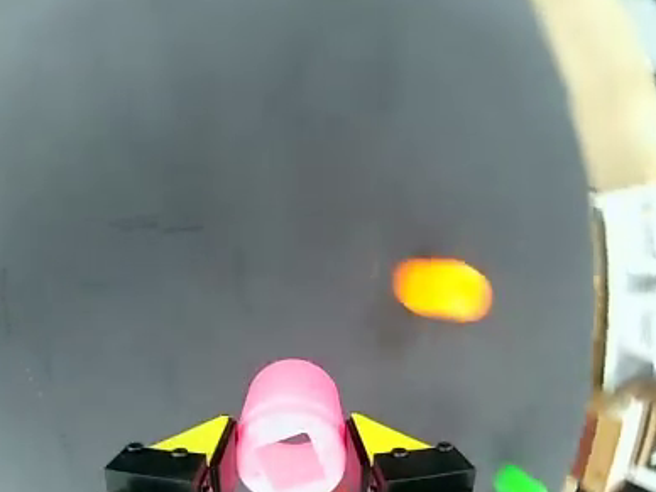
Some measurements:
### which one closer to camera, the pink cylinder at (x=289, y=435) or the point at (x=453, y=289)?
pink cylinder at (x=289, y=435)

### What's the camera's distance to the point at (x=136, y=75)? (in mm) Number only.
194

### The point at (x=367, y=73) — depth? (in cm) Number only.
23.3

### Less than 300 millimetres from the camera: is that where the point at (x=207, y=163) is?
yes

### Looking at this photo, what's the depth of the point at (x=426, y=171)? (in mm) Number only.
238

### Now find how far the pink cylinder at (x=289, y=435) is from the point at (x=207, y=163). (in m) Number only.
0.165

